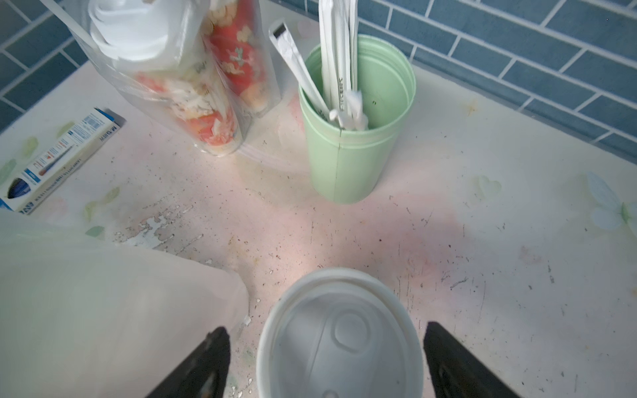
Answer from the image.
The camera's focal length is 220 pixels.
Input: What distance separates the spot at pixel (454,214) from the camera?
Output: 32.9 centimetres
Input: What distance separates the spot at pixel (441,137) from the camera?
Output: 37.1 centimetres
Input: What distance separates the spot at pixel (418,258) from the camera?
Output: 30.7 centimetres
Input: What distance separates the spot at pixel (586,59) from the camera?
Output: 30.9 centimetres
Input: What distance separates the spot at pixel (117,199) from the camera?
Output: 33.5 centimetres
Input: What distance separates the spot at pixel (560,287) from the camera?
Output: 29.6 centimetres
